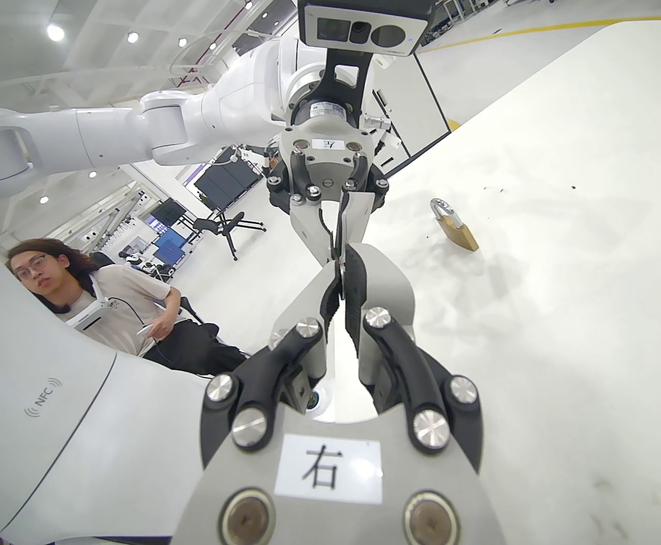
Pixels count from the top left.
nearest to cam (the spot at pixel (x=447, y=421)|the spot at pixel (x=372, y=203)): the spot at pixel (x=447, y=421)
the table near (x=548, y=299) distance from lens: 172 mm
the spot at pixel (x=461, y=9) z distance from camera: 4650 mm
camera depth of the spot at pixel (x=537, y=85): 347 mm
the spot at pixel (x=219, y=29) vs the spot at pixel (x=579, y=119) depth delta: 4908 mm
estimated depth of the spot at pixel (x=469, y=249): 249 mm
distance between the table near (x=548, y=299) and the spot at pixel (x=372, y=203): 146 mm
